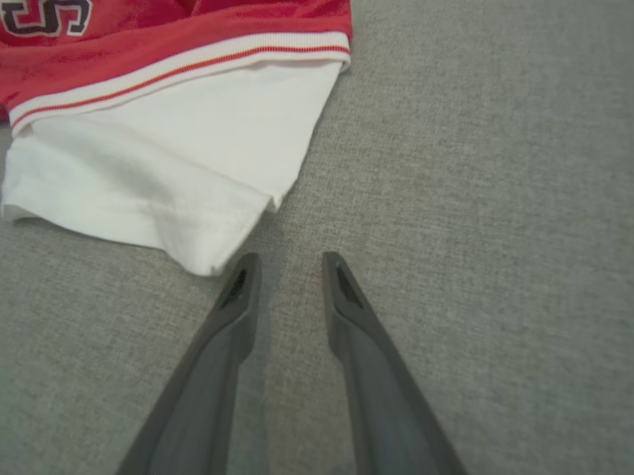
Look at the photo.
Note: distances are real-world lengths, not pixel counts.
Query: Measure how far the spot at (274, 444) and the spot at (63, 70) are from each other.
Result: 18.9 cm
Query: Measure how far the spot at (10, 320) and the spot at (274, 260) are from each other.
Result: 10.0 cm
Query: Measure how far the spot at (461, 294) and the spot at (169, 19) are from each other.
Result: 17.7 cm
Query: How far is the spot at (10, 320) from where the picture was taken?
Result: 10.3 cm
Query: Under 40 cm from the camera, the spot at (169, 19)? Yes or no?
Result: yes
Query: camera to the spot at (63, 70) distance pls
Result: 14.4 cm
